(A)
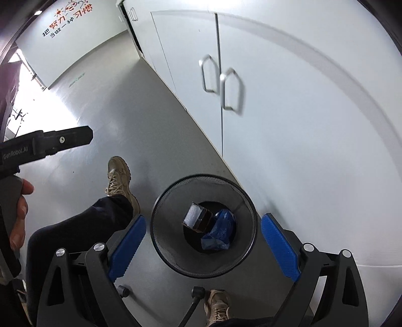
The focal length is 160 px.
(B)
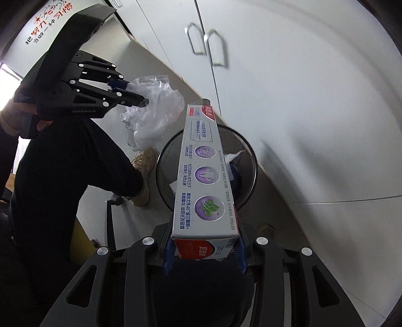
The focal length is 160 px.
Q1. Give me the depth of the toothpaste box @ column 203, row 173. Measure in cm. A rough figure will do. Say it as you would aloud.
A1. eleven centimetres

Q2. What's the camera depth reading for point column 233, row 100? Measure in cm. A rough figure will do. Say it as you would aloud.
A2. forty centimetres

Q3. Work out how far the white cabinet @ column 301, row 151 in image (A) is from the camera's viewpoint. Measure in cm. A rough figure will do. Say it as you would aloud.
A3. eighteen centimetres

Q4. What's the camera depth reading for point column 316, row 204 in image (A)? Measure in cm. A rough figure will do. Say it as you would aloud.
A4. twenty centimetres

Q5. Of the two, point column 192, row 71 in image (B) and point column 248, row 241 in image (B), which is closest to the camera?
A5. point column 248, row 241 in image (B)

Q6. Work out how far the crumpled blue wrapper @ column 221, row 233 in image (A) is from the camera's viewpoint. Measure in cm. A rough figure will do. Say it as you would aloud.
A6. forty-seven centimetres

